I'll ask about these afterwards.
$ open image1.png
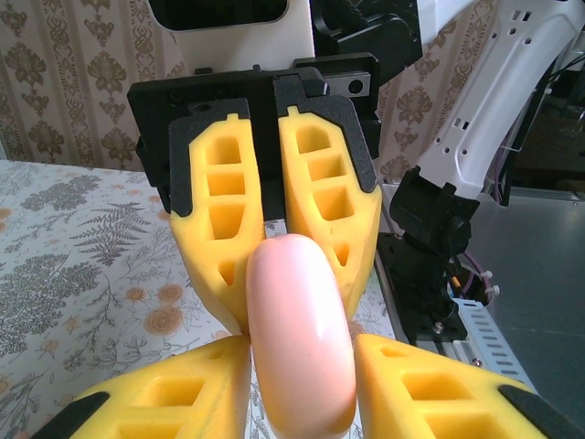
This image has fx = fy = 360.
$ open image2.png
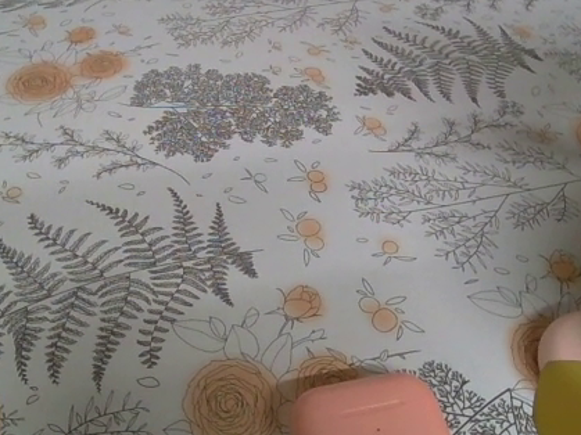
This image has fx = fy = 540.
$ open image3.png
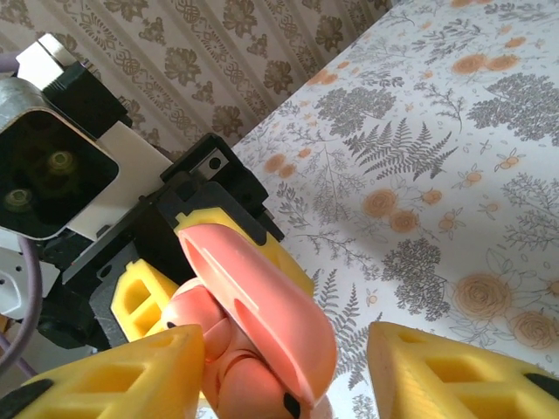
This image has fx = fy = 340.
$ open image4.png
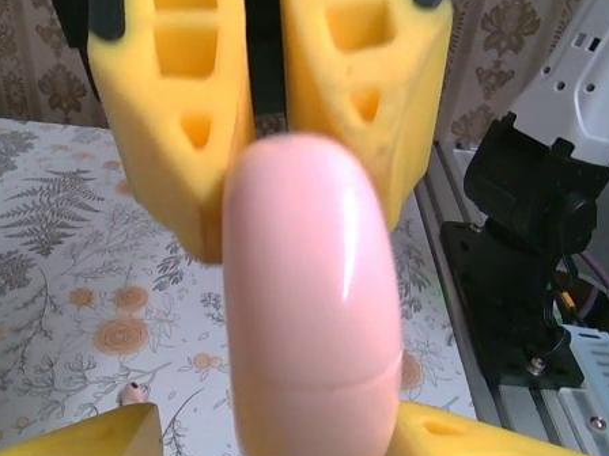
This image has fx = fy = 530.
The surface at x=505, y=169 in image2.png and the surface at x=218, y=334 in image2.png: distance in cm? approximately 19.9 cm
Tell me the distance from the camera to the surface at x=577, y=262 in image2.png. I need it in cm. approximately 29.2 cm
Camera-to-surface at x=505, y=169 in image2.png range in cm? approximately 32.9 cm
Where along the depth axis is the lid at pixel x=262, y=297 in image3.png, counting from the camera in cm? approximately 7.3 cm
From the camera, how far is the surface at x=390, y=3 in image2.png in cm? approximately 43.7 cm
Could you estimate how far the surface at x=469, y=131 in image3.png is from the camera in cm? approximately 38.4 cm
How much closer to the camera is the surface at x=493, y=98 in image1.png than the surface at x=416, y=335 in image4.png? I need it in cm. 8.2 cm
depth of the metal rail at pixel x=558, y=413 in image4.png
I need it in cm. approximately 37.8 cm
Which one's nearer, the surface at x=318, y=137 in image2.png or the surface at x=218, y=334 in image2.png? the surface at x=218, y=334 in image2.png
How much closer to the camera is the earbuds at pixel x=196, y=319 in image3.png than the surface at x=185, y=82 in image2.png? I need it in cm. 25.3 cm
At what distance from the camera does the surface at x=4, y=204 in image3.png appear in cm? approximately 10.9 cm
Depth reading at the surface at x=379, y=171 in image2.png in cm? approximately 31.7 cm
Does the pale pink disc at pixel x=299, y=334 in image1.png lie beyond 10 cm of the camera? no
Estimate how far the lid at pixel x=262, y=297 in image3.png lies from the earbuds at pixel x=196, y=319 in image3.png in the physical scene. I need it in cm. approximately 3.1 cm
